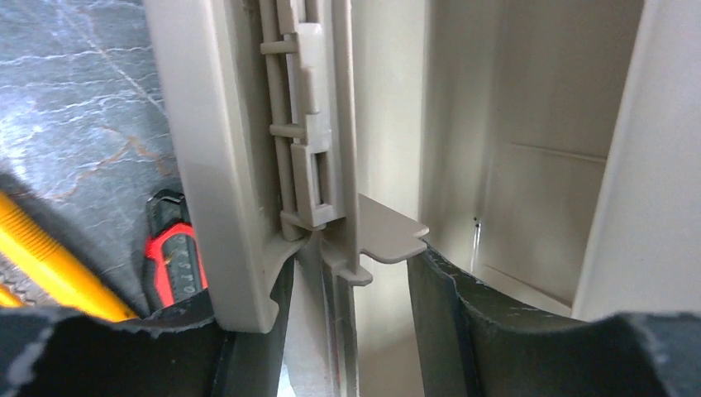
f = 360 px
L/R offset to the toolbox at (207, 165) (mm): left: 22
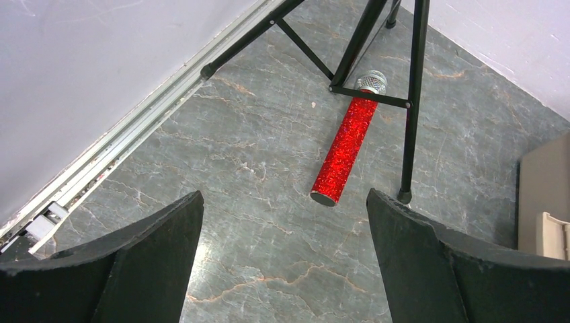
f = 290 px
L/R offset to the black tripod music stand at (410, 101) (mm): right: 140
